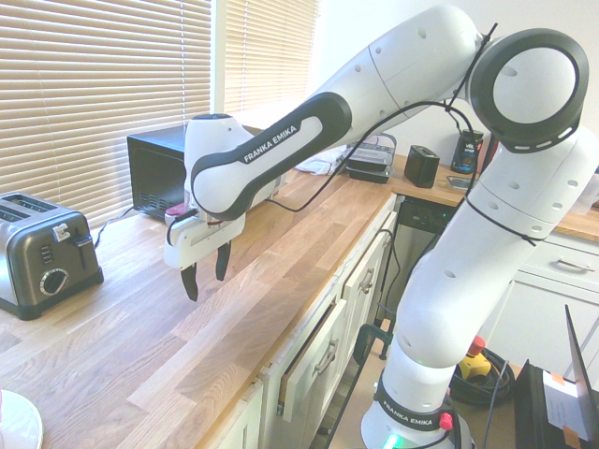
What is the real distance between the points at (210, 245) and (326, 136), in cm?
34.1
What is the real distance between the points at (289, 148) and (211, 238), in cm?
29.1
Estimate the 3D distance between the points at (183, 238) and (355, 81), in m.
0.363
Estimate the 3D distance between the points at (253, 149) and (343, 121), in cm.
12.0
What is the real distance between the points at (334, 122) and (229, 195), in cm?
17.0
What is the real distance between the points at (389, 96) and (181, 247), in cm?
39.7
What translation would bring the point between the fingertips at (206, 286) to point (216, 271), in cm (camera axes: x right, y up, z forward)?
1.4, 2.7, 2.9
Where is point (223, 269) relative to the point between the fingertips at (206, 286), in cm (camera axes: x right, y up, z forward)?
3.1, 3.2, 1.9
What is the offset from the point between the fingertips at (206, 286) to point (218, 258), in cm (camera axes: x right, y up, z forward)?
2.2, 5.6, 1.4
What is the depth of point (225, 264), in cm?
76.7
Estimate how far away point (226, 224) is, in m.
0.714
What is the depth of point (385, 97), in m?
0.445
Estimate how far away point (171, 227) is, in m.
0.594
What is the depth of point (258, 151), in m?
0.472
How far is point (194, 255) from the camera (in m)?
0.647
